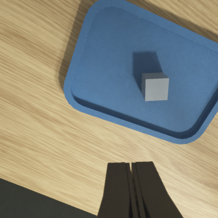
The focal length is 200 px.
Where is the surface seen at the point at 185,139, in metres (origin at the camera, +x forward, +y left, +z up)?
(0.254, -0.096, -0.038)

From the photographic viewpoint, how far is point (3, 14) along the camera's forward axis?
0.203 metres

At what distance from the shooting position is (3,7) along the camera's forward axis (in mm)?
200

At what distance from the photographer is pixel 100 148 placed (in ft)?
0.883

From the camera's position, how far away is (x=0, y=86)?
9.16 inches

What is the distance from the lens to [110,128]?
0.844ft

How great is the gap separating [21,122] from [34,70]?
0.069m

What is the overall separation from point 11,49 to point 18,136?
0.107 meters

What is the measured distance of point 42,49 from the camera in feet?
0.711

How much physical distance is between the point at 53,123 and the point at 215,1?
0.221 meters

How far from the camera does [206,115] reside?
0.804 feet

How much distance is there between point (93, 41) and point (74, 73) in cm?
3.9

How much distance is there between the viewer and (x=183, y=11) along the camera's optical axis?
0.204m

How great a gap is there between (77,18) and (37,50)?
5.4cm

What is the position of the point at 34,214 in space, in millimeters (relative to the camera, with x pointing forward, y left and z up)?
(579, 211, -297)

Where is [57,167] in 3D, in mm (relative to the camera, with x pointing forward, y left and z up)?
(280, 70, -80)

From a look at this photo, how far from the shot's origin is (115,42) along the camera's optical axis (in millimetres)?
212
